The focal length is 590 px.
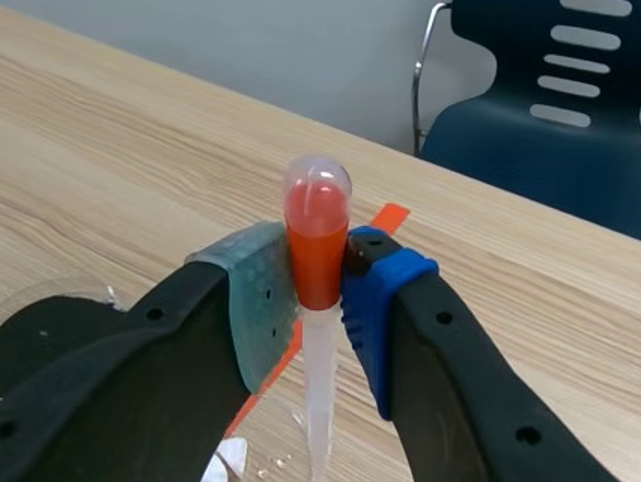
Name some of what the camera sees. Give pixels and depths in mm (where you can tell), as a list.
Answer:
- white mineral [214,479]
- dropper [316,396]: 151 mm

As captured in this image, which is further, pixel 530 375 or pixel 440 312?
pixel 530 375

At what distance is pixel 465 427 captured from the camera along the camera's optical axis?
0.215ft

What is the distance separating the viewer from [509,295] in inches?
15.29

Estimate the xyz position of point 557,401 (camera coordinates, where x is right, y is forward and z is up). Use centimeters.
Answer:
(13.8, 33.2, -9.4)

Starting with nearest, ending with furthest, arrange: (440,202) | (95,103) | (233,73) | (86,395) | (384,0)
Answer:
(86,395) → (440,202) → (95,103) → (384,0) → (233,73)

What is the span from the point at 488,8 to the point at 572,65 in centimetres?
17.9

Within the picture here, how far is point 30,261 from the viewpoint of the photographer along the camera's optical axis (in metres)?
0.412

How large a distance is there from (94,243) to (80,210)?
1.54 inches

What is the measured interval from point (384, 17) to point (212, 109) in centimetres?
60.8

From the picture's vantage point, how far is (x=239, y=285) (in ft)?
0.330

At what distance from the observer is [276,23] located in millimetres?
1045

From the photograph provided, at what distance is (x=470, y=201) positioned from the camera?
45.5 centimetres

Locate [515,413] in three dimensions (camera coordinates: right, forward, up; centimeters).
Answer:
(2.2, 6.5, -2.0)

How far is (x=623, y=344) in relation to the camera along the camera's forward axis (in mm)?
359

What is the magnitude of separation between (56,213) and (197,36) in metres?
0.701

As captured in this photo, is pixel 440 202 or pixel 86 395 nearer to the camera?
pixel 86 395

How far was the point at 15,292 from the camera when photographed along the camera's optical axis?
39.2 cm
